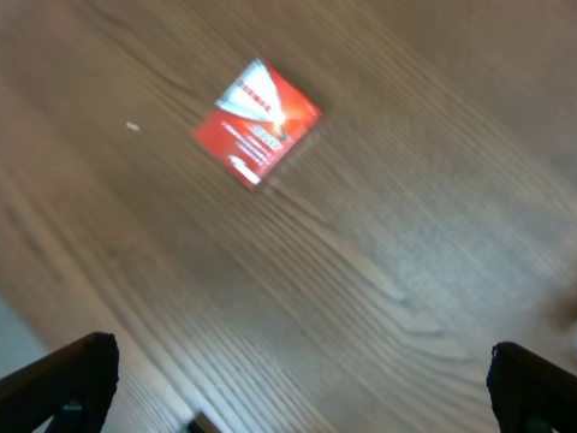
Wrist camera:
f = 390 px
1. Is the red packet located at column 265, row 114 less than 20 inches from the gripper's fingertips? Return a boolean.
true
